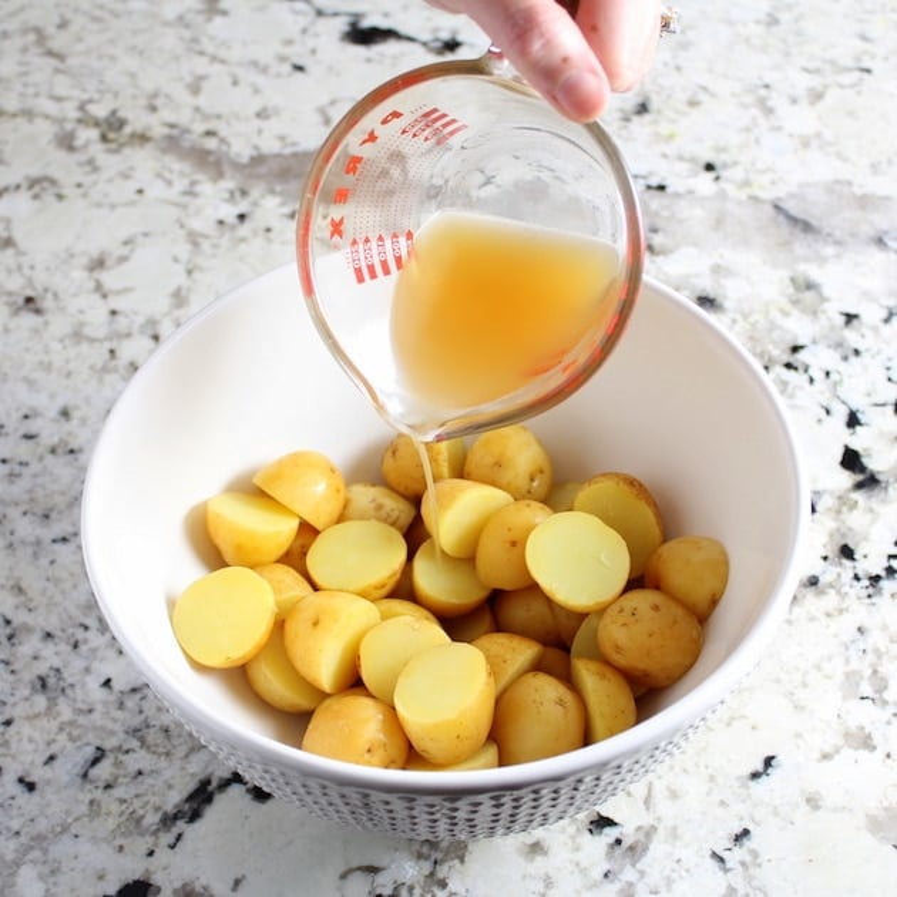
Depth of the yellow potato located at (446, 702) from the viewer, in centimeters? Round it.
56
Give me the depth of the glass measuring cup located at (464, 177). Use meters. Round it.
0.61
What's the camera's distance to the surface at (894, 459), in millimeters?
708
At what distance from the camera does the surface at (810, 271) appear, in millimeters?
779
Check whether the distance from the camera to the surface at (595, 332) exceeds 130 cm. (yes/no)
No.
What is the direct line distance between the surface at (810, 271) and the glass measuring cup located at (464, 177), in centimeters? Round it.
22
